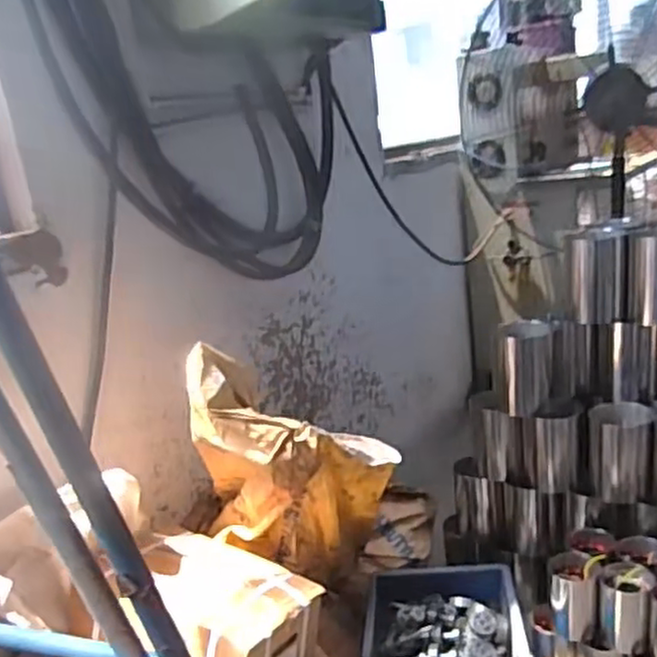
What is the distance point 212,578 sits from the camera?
1.13m

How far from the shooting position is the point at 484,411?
1415 mm

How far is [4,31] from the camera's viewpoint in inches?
45.27

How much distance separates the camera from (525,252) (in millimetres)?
2388

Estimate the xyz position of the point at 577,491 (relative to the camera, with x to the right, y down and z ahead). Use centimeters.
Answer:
(48.7, 31.6, 134.7)

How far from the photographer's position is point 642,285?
130.5 cm

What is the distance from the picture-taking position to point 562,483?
136.3cm

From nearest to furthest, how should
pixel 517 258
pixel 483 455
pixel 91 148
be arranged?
pixel 91 148
pixel 483 455
pixel 517 258

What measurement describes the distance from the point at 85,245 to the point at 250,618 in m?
0.68

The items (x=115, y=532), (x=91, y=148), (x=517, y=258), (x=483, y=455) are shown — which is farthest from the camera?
(x=517, y=258)

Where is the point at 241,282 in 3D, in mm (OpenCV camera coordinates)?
(-184, -93, 1580)

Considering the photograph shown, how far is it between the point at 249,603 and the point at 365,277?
1.23m

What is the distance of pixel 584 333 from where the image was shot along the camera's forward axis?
4.528ft

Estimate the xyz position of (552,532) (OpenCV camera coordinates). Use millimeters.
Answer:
(454, 413, 1393)

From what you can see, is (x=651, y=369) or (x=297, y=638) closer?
(x=297, y=638)

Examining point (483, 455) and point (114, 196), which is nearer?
point (114, 196)

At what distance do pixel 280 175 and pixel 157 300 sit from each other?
414 millimetres

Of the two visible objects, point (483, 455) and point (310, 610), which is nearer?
point (310, 610)

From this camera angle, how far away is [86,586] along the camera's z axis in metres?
0.60

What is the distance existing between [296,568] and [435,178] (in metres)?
1.44

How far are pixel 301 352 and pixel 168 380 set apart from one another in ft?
1.37

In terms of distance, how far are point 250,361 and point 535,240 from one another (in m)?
1.18

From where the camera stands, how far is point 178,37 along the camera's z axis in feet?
4.50
